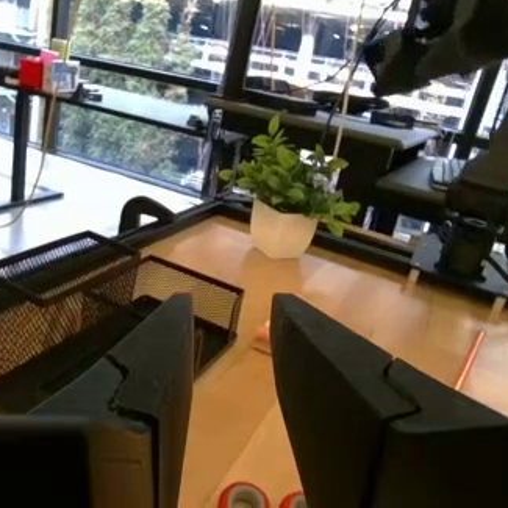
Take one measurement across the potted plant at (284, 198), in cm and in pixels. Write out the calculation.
Real size ≈ 14.3 cm
Edge pixels: (252, 234), (325, 155)
Size in the image = √((325 - 252)² + (234 - 155)²) = 108 px
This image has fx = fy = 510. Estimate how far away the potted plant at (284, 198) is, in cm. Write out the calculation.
Distance from the camera = focal length · real size / size in the image = 510 · 14.3 / 108 = 67.5 cm
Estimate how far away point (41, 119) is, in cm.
381.9
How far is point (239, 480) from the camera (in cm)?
31.6
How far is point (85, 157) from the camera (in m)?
3.787
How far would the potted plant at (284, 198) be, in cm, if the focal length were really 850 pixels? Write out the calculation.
Distance from the camera = focal length · real size / size in the image = 850 · 14.3 / 108 = 112.5 cm
